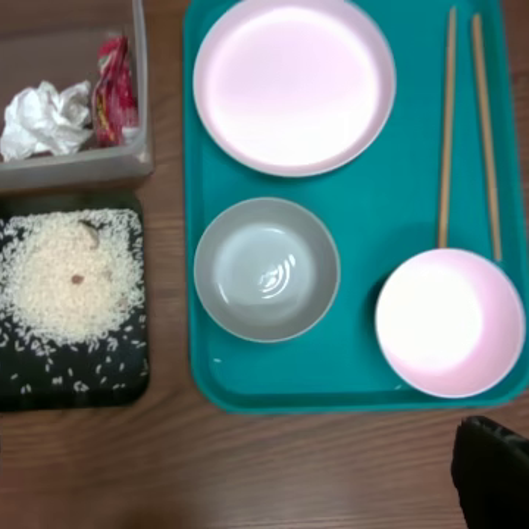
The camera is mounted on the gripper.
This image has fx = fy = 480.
**Question:** Distance the end effector must still advance to draw level with the red-and-white wrapper? Roughly is fine.
**Answer:** 0.39 m forward.

**Question:** To line the hand up with the white tissue, how far left or right, and how far up or down? Roughly is fine.
**Answer:** Needs 0.16 m to the left and 0.00 m up to point at the white tissue.

**Question:** Is the red-and-white wrapper sitting left or right of the fingertips?
**Answer:** For the red-and-white wrapper, it's left.

**Question:** Advance the TCP 0.5 m along its approach direction: would it remain short of the white tissue? (Y/N)
**Answer:** N

